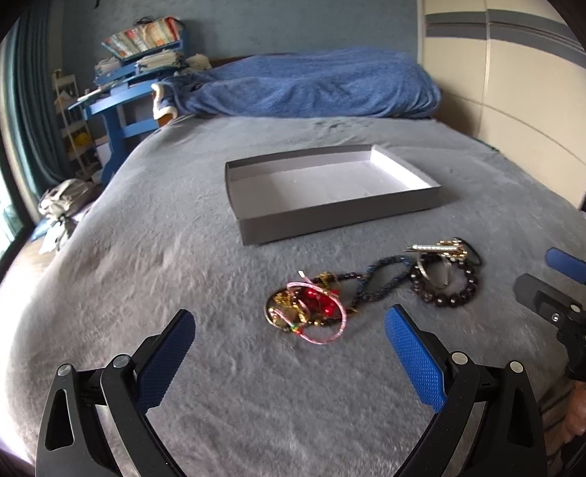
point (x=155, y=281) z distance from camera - 22.0 centimetres.
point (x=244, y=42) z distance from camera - 127.3 centimetres.
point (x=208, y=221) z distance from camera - 30.3 centimetres.
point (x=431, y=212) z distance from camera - 30.6 centimetres.
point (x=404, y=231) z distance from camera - 27.4 centimetres.
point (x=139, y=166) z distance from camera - 48.7 centimetres.
